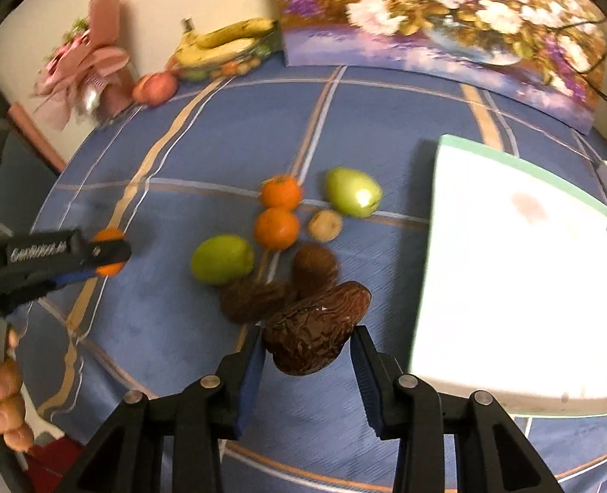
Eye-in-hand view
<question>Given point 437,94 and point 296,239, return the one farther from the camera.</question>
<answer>point 437,94</answer>
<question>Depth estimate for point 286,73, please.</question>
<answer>14.0 inches</answer>
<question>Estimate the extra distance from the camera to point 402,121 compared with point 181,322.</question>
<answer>2.5 inches</answer>
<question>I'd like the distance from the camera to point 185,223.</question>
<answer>9.4 inches</answer>
